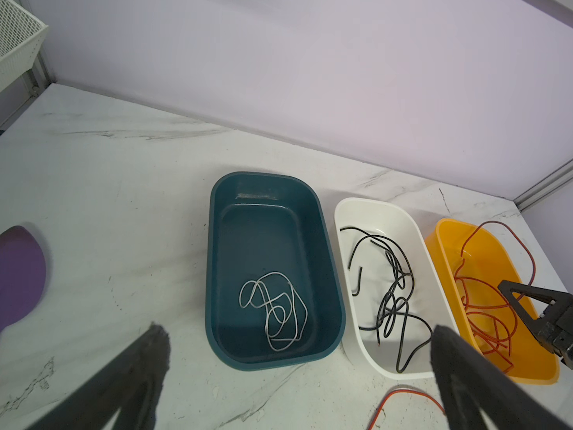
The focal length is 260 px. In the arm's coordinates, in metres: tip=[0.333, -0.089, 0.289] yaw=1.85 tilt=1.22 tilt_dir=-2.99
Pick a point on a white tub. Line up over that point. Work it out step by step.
White tub: pixel (378, 217)
Where the gripper would land: (218, 414)
Gap right in the image ≈ 0.229 m
Gap up in the image ≈ 0.265 m
Image right, in the arm's axes = (cos(yaw), sin(yaw)) = (cos(1.85), sin(1.85)) = (-0.276, 0.961)
Image up, in the arm's axes = (-sin(yaw), cos(yaw)) = (-0.961, -0.276)
Move = gap right * image right + gap up * image up = 0.229 * (-0.276, 0.961) + 0.265 * (-0.961, -0.276) = (-0.318, 0.147) m
New position = tip + move = (0.333, -0.089) + (-0.318, 0.147) = (0.015, 0.058) m
Length of the move = sqrt((-0.318)^2 + 0.147^2) = 0.350 m
Lined up before the move (within 0.02 m)? 0.350 >= 0.02, so no
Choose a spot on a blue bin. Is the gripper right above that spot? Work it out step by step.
Blue bin: pixel (266, 227)
Where the gripper would land: (218, 414)
Gap right in the image ≈ 0.030 m
Gap up in the image ≈ 0.222 m
Image right, in the arm's axes = (cos(yaw), sin(yaw)) = (cos(1.85), sin(1.85)) = (-0.276, 0.961)
Image up, in the arm's axes = (-sin(yaw), cos(yaw)) = (-0.961, -0.276)
Move = gap right * image right + gap up * image up = 0.030 * (-0.276, 0.961) + 0.222 * (-0.961, -0.276) = (-0.222, -0.032) m
New position = tip + move = (0.333, -0.089) + (-0.222, -0.032) = (0.111, -0.121) m
Length of the move = sqrt((-0.222)^2 + (-0.032)^2) = 0.224 m
Lined up (within 0.02 m)? 0.224 >= 0.02, so no
